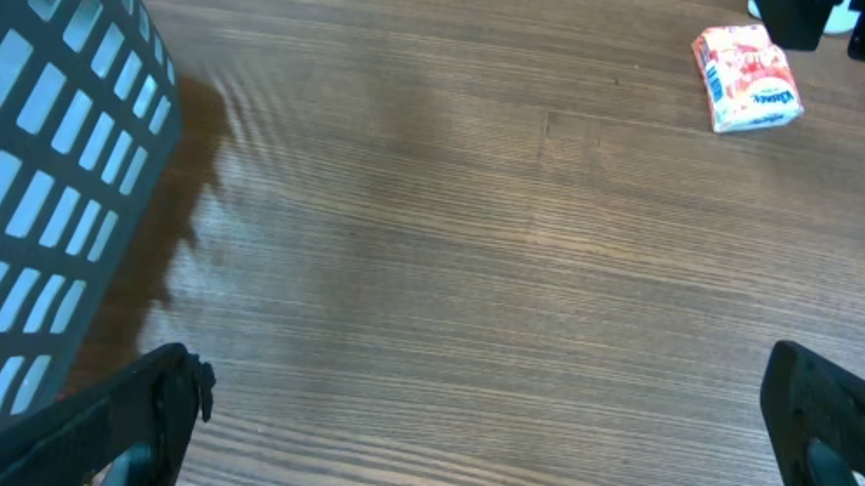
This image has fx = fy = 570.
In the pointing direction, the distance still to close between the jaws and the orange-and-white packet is 286 mm.
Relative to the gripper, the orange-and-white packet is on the right.
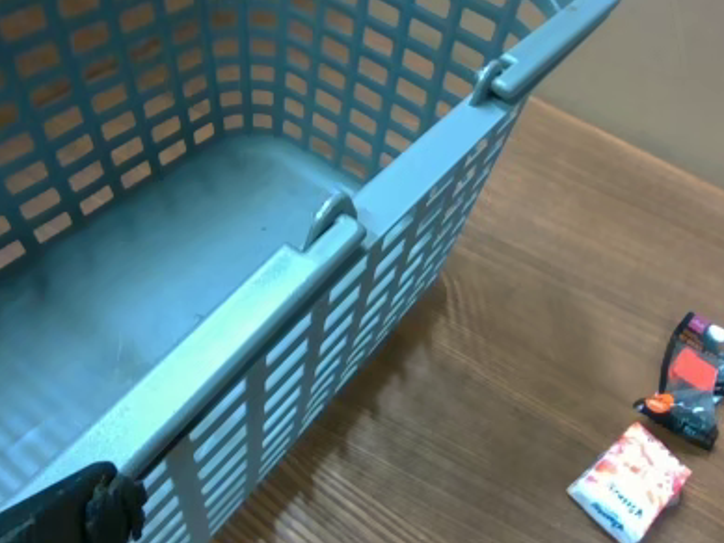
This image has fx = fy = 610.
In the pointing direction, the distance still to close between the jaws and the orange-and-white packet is 235 mm.
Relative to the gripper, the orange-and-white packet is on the right.
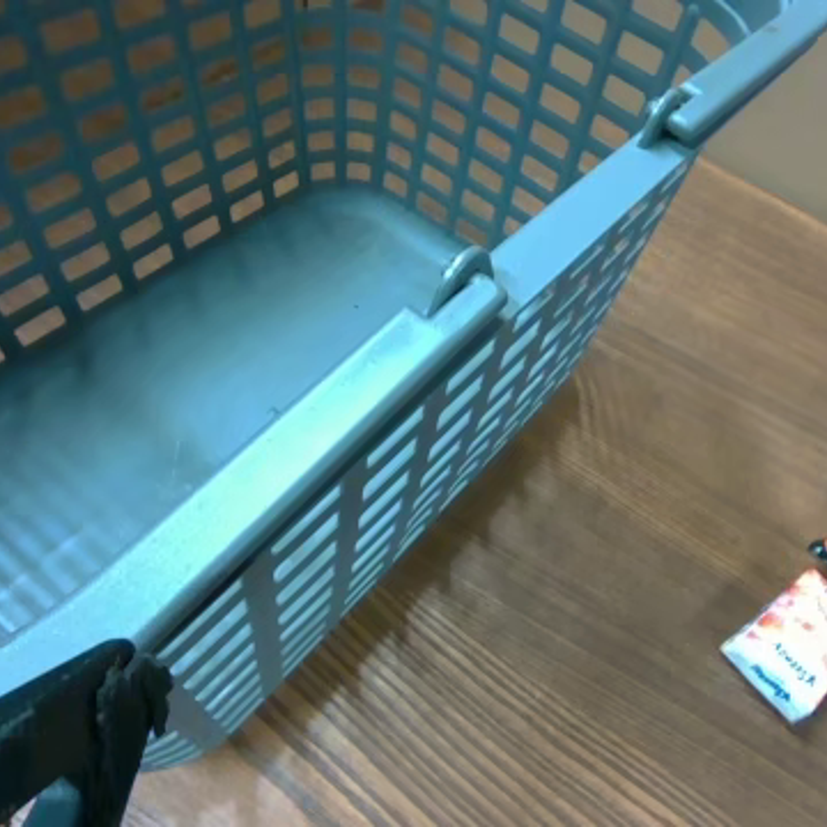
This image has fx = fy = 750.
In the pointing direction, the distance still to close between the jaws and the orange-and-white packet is 239 mm.
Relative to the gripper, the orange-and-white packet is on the right.
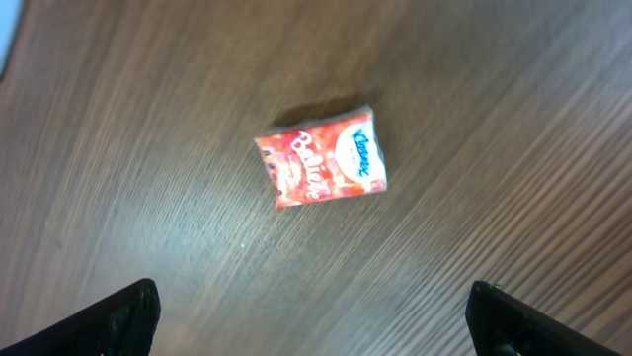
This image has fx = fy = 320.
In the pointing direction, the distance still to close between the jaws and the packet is 104 mm.
